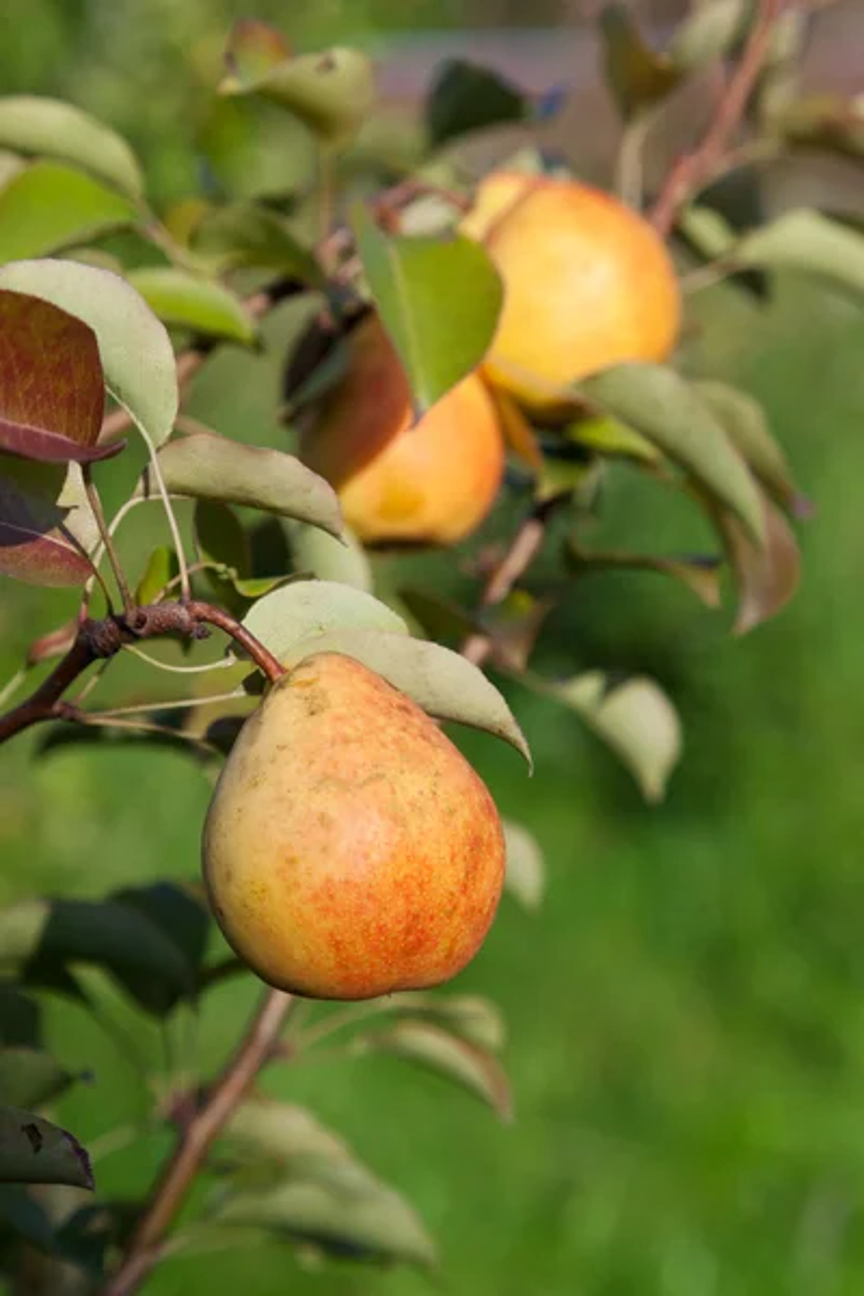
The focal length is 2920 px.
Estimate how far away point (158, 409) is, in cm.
66.8
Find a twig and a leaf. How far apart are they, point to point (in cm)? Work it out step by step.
Twig: pixel (199, 1141), depth ≈ 91.4 cm
Leaf: pixel (417, 675), depth ≈ 66.5 cm
Offset in the image plane ≈ 16.4 cm
Depth offset = 91.4 - 66.5 = 24.9 cm
Straight-line distance = √(offset in the image plane² + depth offset²) = √(16.4² + 24.9²) = 29.8 cm
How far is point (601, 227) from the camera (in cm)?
88.5
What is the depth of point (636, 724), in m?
0.991
